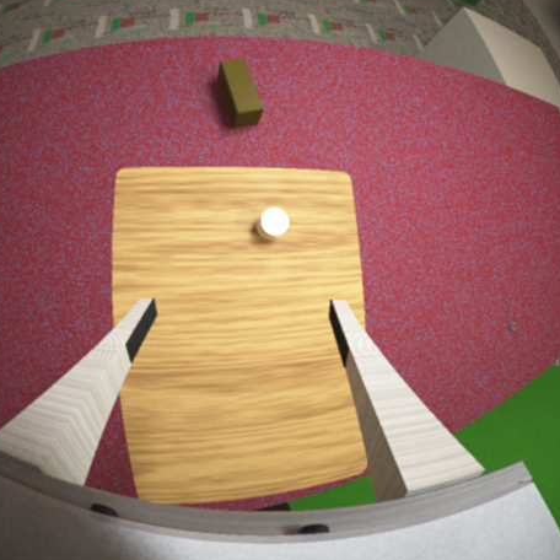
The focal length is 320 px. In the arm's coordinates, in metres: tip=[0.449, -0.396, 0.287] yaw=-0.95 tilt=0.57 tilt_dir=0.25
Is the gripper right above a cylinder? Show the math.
Cylinder: pixel (272, 224)
Spot straight below the gripper: (211, 303)
Gap right in the image: about 0.058 m
Gap up in the image: about 0.080 m
Image right, in the arm's axes = (cos(yaw), sin(yaw)) = (cos(-0.95), sin(-0.95)) = (0.582, -0.813)
Image up, in the arm's axes = (-sin(yaw), cos(yaw)) = (0.813, 0.582)
Move = gap right * image right + gap up * image up = 0.058 * (0.582, -0.813) + 0.080 * (0.813, 0.582) = (0.099, -0.001) m
Goal = tip + move = (0.449, -0.396) + (0.099, -0.001) = (0.548, -0.397) m
Distance to move = sqrt(0.099^2 + (-0.001)^2) = 0.099 m
Lined up (within 0.02 m)? 0.099 >= 0.02, so no
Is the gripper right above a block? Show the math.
Block: pixel (240, 93)
Spot straight below the gripper: (211, 303)
Gap right in the image: about 0.020 m
Gap up in the image: about 0.226 m
Image right, in the arm's axes = (cos(yaw), sin(yaw)) = (cos(-0.95), sin(-0.95)) = (0.582, -0.813)
Image up, in the arm's axes = (-sin(yaw), cos(yaw)) = (0.813, 0.582)
Move = gap right * image right + gap up * image up = 0.020 * (0.582, -0.813) + 0.226 * (0.813, 0.582) = (0.195, 0.115) m
Goal = tip + move = (0.449, -0.396) + (0.195, 0.115) = (0.644, -0.281) m
Distance to move = sqrt(0.195^2 + 0.115^2) = 0.226 m
Lined up (within 0.02 m)? 0.226 >= 0.02, so no
